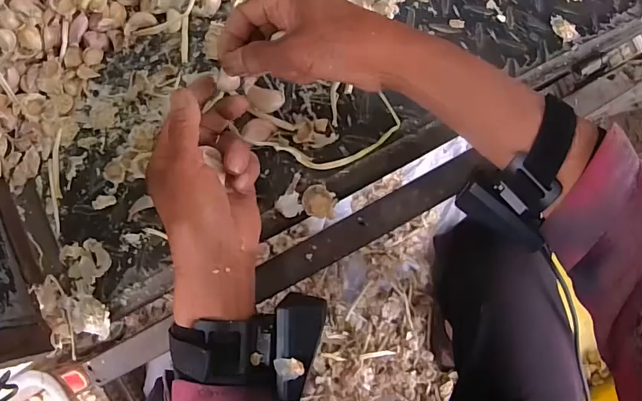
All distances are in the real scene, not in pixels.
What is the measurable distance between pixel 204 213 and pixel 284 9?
135mm

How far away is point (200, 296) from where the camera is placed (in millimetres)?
269

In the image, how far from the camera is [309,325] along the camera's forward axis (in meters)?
0.292

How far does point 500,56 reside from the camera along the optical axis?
0.363 meters

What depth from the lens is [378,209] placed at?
0.341 m

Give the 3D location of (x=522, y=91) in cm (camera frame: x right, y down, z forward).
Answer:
(12.3, -6.8, 25.7)

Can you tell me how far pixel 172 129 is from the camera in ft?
0.925

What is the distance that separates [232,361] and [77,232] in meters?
0.181

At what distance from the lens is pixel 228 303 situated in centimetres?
27.6

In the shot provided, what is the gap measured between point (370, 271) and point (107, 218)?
513 millimetres

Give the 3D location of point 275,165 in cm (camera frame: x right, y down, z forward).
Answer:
(-3.4, -2.7, 35.0)

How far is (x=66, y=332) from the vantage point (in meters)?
0.323

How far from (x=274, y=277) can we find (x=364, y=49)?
6.75 inches

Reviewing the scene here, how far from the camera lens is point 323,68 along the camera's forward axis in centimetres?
26.4

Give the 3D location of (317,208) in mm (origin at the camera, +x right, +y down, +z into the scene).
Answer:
(-2, 6, 338)

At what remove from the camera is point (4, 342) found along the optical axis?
0.823ft
